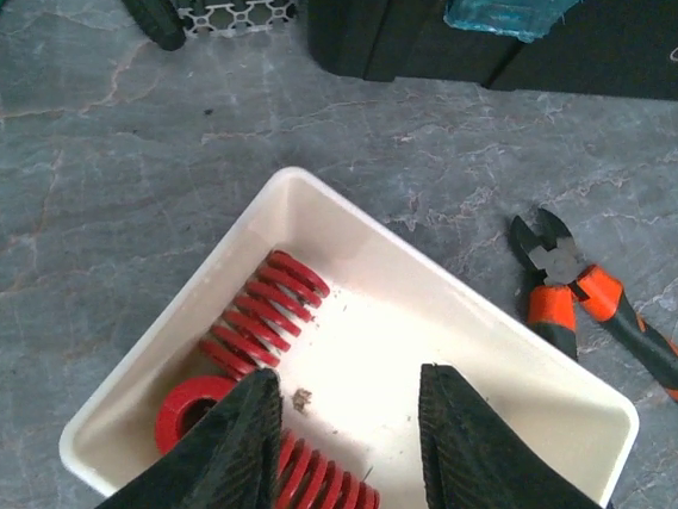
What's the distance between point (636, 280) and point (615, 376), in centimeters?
Approximately 5 centimeters.

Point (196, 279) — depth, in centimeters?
I'd estimate 14 centimeters.

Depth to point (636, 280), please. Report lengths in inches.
10 inches, roughly.

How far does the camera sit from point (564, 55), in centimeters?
About 24 centimeters.

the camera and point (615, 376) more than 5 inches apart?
Yes.

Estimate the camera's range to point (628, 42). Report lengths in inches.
Around 9 inches.

